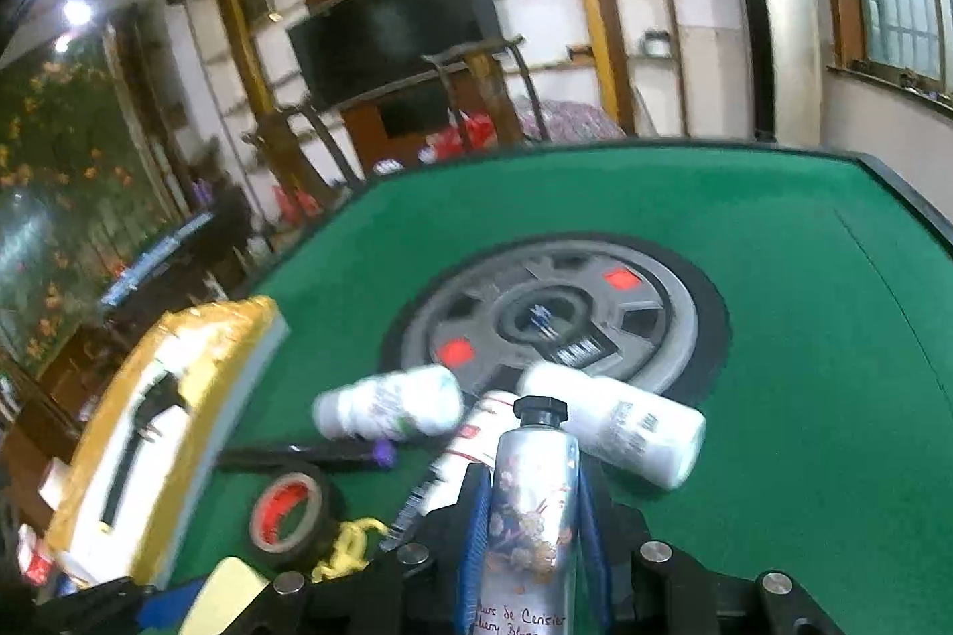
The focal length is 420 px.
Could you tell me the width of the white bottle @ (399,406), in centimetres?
Approximately 3.4 cm
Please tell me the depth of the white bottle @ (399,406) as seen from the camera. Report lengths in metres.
Approximately 0.189 m
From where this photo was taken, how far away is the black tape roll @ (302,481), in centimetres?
Approximately 18.6 cm
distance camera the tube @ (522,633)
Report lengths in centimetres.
Approximately 9.2 cm
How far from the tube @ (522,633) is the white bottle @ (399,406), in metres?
Approximately 0.125 m
